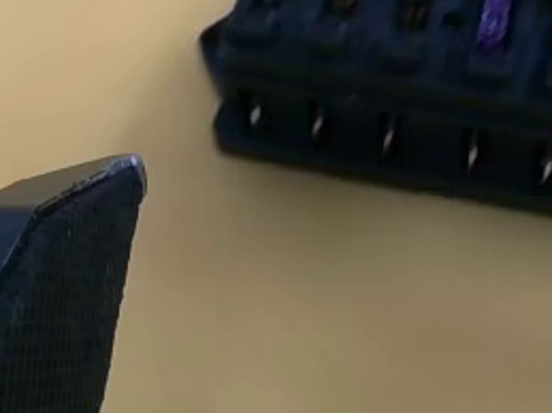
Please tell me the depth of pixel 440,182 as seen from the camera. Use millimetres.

170 mm.

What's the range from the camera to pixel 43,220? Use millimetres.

77 mm.

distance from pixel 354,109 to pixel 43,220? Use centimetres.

10.0 cm.

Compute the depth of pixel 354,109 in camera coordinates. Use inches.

6.6 in.

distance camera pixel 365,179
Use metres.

0.180 m.

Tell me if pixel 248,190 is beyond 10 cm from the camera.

Yep.

